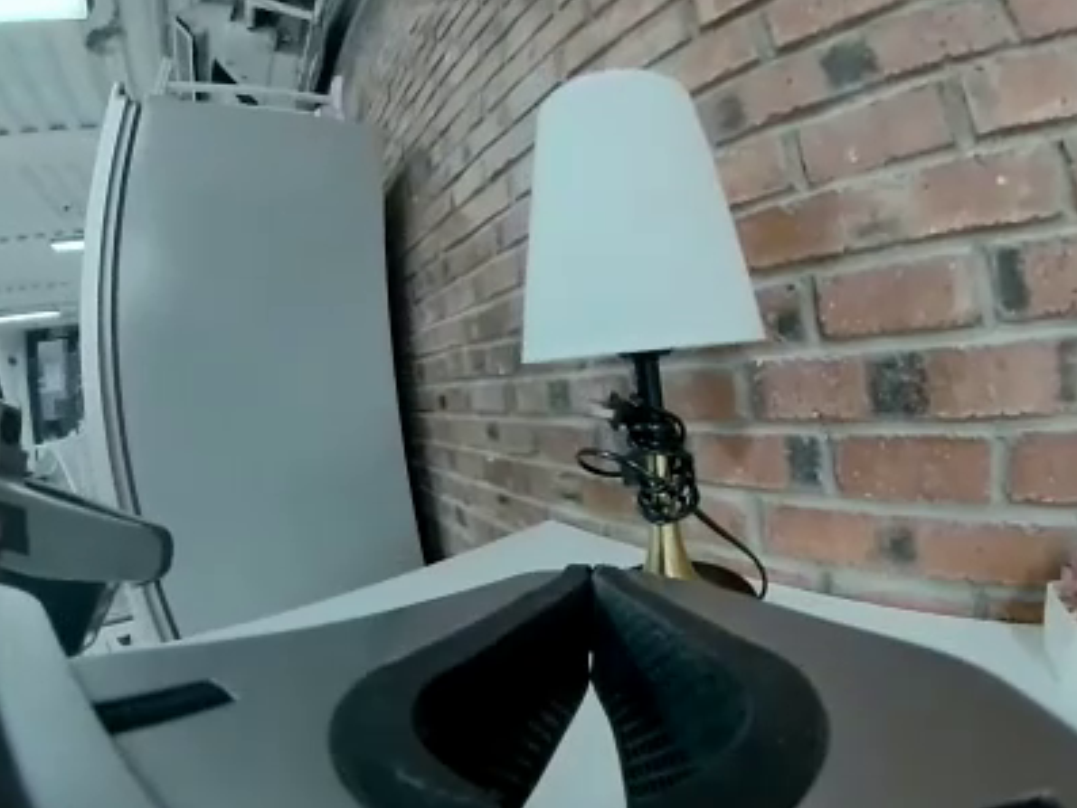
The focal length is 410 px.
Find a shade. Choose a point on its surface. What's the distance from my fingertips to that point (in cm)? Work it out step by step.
Where the fingertips would meet: at (564, 557), depth ~ 10.7 cm
Shade: at (633, 250), depth ~ 20.8 cm
Forward = object depth - fingertip depth = 20.8 - 10.7 = 10.1 cm
Right of the fingertips ~ 3.0 cm
Down from the fingertips ~ -11.3 cm
Total distance = sqrt(forward**2 + right**2 + down**2) = sqrt(10.1**2 + 3.0**2 + (-11.3)**2) = 15.4 cm
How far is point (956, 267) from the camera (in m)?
0.21
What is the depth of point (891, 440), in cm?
24.5
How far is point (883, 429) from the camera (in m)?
0.25
